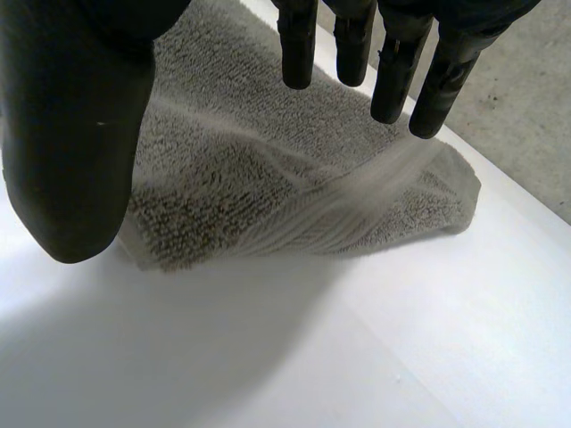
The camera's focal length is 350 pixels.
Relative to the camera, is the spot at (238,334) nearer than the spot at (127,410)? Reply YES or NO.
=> NO
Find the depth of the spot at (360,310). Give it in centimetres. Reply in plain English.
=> Approximately 17.0 centimeters.
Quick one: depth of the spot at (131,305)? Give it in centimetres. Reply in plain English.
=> The camera is 12.5 centimeters from the spot at (131,305).
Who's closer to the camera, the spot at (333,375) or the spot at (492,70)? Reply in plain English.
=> I'd say the spot at (333,375).
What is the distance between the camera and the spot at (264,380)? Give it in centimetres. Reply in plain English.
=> 12.9 centimeters or so.
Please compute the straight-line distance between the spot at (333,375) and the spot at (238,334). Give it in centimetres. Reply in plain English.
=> Somewhere around 4.3 centimeters.
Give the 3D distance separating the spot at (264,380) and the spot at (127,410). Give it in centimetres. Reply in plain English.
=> That's roughly 4.7 centimeters.
